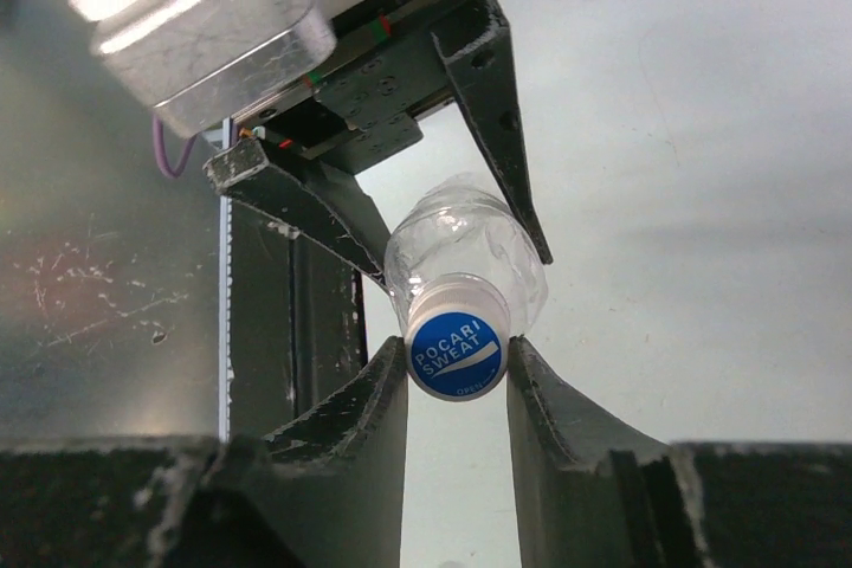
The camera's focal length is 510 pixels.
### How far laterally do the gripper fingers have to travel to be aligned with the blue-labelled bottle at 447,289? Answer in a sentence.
The side-to-side move that centers the gripper on the blue-labelled bottle at 447,289 is 0.1 inches to the left.

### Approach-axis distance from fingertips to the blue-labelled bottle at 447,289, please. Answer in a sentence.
The remaining forward travel before the fingers are even with the blue-labelled bottle at 447,289 is 0.4 inches.

